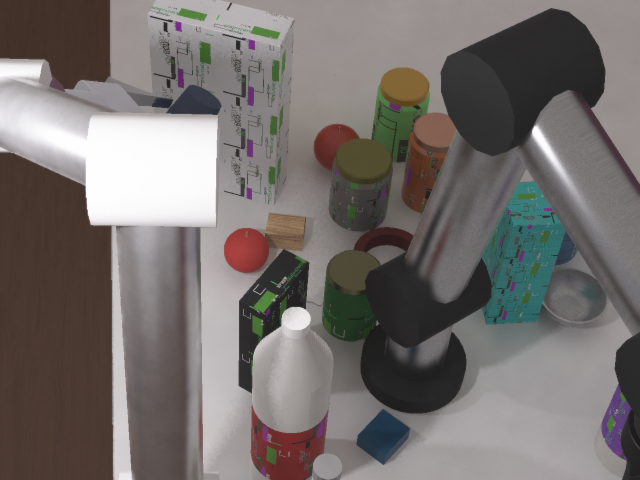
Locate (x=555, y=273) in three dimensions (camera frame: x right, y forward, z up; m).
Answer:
(0.325, 1.697, -0.046)

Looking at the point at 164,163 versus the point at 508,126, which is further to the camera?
the point at 508,126

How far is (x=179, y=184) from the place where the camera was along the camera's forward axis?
3.346 ft

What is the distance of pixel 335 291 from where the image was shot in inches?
61.65

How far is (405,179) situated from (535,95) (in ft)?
2.23

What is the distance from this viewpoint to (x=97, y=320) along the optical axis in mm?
2655

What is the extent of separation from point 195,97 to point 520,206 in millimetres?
426

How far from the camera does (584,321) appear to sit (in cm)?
164.1

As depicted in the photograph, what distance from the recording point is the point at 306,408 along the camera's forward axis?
1332mm

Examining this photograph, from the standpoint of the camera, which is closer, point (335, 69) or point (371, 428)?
point (371, 428)

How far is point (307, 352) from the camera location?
1292mm

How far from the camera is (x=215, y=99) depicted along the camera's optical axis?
1551 mm

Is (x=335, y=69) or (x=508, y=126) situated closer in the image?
(x=508, y=126)

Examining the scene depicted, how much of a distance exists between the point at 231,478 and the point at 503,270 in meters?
0.43

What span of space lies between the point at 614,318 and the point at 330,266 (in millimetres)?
413

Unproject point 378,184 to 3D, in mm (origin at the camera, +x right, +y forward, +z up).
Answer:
(81, 1691, 76)

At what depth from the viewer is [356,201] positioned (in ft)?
5.60
